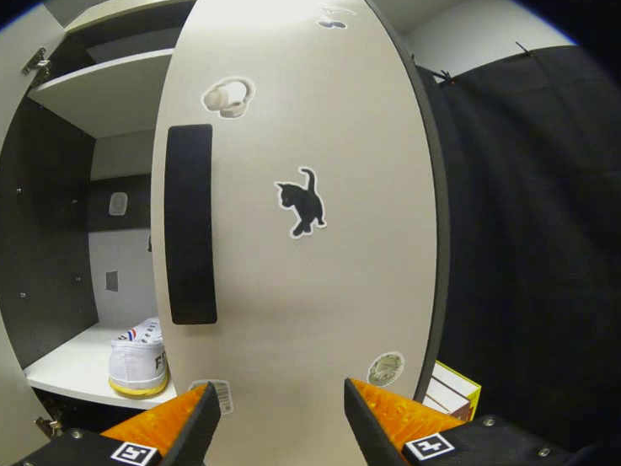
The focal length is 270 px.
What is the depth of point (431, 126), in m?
0.21
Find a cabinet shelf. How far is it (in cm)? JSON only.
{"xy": [71, 370], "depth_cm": 25.9}
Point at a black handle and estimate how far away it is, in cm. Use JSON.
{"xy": [189, 222], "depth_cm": 14.9}
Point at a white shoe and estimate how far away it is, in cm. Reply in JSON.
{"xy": [138, 361], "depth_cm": 22.3}
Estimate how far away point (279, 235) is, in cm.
19.4
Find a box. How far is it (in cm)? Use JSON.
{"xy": [450, 387], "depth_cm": 28.9}
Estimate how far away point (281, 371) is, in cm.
20.7
